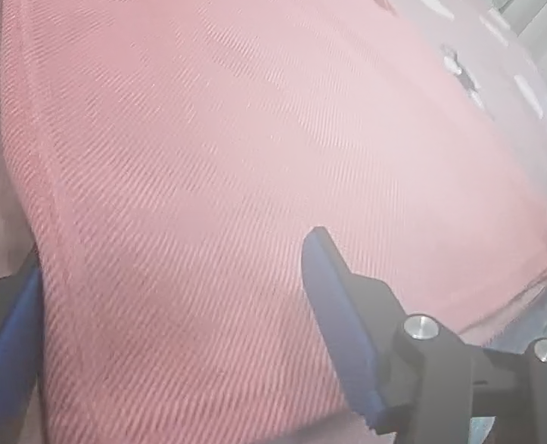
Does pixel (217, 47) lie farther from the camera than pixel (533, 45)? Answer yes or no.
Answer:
No
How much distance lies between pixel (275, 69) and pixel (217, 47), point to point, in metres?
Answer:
0.030 metres
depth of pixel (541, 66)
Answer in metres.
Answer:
1.256 metres
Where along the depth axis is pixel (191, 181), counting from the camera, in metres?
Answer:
0.137 metres
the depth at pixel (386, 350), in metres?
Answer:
0.083 metres
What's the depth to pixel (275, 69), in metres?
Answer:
0.203 metres
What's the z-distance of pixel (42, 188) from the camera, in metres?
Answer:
0.105 metres
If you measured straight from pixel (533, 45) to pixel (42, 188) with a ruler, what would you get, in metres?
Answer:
1.545 metres
